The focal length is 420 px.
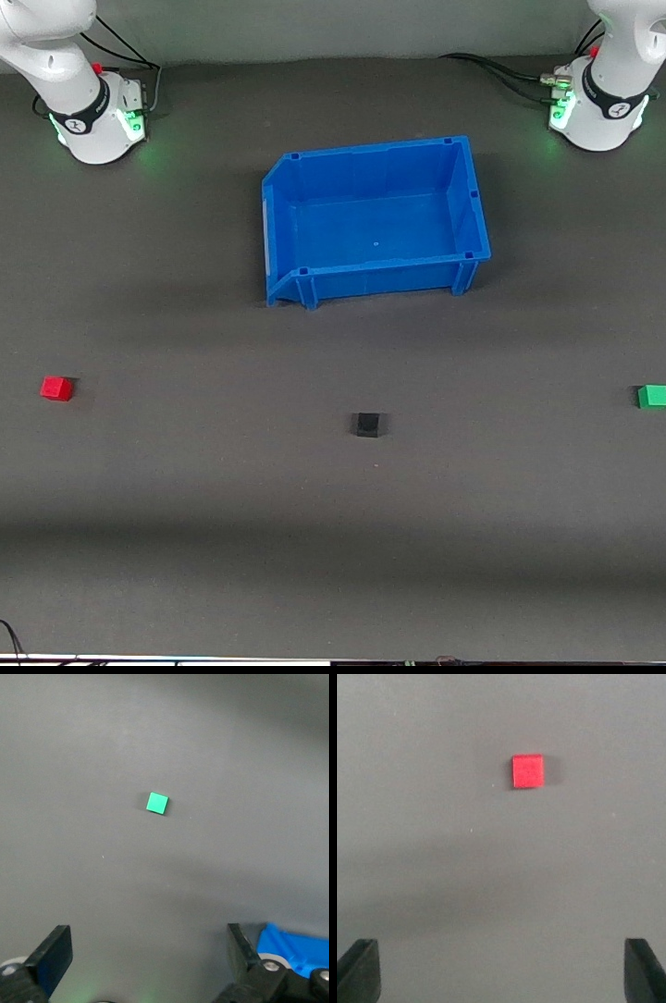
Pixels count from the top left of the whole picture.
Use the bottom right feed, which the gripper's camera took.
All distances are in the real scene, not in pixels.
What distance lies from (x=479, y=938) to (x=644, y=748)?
344 mm

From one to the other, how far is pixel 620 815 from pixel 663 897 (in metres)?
0.134

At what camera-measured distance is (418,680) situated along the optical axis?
1.670ft

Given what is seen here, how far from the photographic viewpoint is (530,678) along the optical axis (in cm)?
50.4

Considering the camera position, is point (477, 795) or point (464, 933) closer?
point (477, 795)

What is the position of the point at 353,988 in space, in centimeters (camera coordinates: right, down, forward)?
(-4.6, 4.6, 13.6)

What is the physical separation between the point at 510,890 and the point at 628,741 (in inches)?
9.99

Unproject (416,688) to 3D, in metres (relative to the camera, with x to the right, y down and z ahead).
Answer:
(-0.105, -0.186, 0.512)

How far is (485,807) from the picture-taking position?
0.553 m

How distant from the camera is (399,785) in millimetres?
548

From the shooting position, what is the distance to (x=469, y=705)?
20.30 inches

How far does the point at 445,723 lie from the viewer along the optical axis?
0.523 metres

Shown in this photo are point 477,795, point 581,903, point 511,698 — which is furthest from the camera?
point 581,903

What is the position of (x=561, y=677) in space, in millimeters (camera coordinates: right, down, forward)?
(74, -198, 502)

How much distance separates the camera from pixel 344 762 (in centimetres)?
54.2

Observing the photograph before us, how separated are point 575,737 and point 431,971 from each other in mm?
387

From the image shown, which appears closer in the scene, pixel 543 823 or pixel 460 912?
pixel 543 823

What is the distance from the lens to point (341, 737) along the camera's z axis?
0.533 m

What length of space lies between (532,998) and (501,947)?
0.095 meters

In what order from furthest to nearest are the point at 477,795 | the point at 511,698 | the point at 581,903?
the point at 581,903 → the point at 477,795 → the point at 511,698

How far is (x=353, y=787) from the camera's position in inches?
21.72

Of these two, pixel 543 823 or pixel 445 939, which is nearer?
pixel 543 823

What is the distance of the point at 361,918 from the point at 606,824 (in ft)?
1.194
